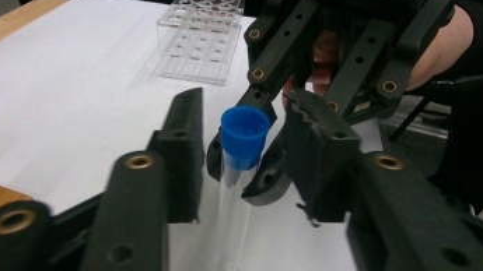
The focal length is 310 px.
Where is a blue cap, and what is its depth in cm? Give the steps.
Location: (244, 120)
Endpoints: (245, 106), (245, 169)
Size in pixels = 169 - 106 = 63 px
Real size ≈ 2.2 cm
Distance from the camera = focal length * real size / size in pixels = 310 * 2.2 / 63 = 10.8 cm
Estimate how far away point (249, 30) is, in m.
0.150
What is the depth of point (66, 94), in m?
0.340
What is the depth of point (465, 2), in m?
0.211
